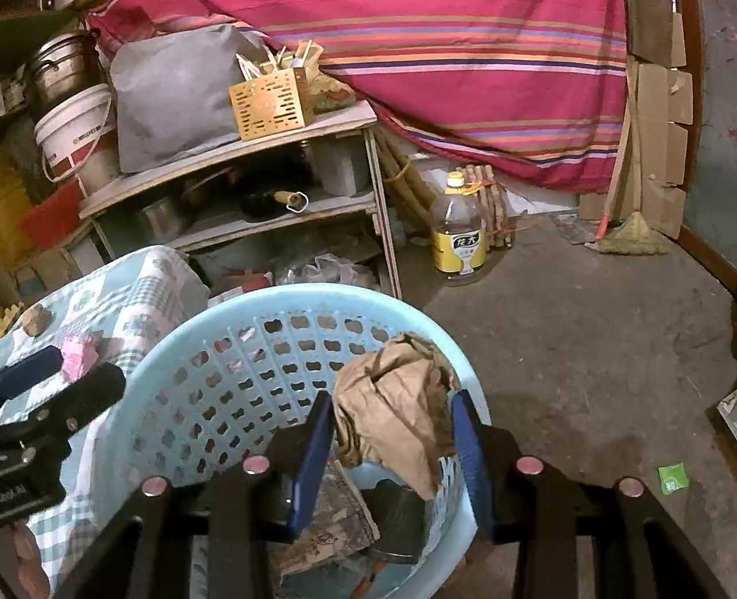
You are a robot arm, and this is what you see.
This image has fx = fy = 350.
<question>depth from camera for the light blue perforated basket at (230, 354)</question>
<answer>About 11.1in.</answer>
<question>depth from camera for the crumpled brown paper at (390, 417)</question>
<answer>About 4.3in.</answer>
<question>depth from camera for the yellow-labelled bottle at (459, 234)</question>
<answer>About 37.7in.</answer>
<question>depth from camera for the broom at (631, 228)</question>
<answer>About 40.0in.</answer>
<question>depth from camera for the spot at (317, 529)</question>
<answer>About 10.1in.</answer>
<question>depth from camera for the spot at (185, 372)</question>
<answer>About 10.1in.</answer>
